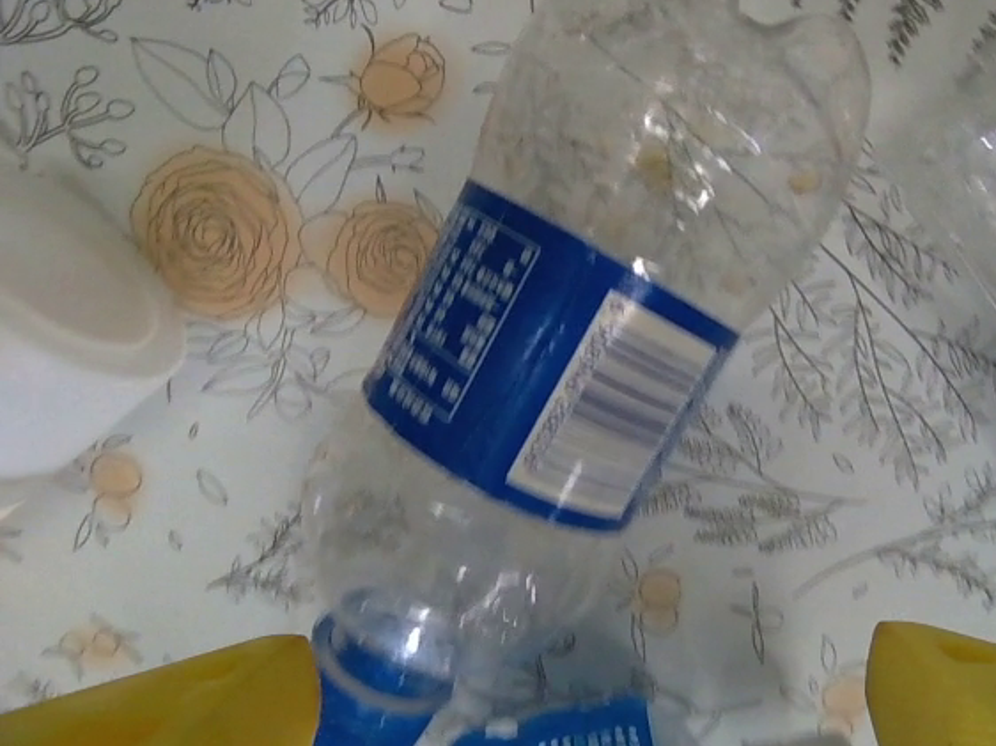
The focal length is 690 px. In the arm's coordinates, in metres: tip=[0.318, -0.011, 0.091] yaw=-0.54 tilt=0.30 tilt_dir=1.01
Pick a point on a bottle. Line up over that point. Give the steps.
Bottle: pixel (498, 488)
Going straight down, the gripper lands at: (582, 503)
Error right in the picture ≈ -0.014 m
Error up in the picture ≈ 0.017 m
Picture right, in the arm's axes = (cos(yaw), sin(yaw)) = (cos(-0.54), sin(-0.54)) = (0.858, -0.514)
Picture up, in the arm's axes = (-sin(yaw), cos(yaw)) = (0.514, 0.858)
Move = error right × picture right + error up × picture up = -0.014 × (0.858, -0.514) + 0.017 × (0.514, 0.858) = (-0.003, 0.022) m
Goal = tip + move = (0.318, -0.011) + (-0.003, 0.022) = (0.315, 0.011) m
Distance to move = √((-0.003)² + 0.022²) = 0.022 m
Lined up to begin with (within 0.02 m)? 0.022 ≥ 0.02, so no
